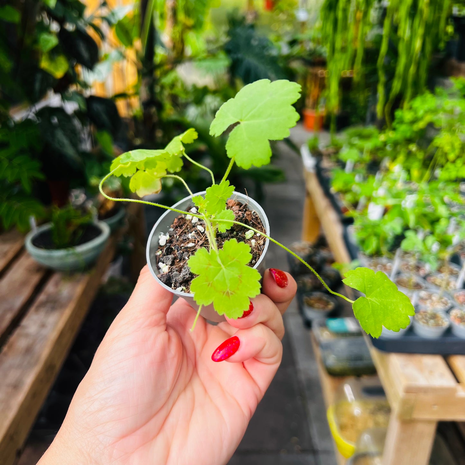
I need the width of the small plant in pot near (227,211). 11.4 cm
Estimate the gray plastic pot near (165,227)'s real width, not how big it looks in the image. 5.8 cm
